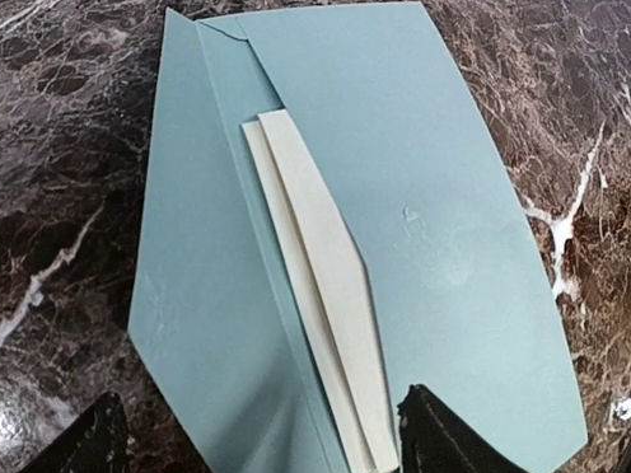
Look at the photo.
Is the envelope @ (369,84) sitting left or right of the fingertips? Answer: right
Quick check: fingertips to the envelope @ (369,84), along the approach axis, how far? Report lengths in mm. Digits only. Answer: 111
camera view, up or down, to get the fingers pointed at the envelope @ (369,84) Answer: up
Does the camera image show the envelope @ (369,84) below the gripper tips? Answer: no
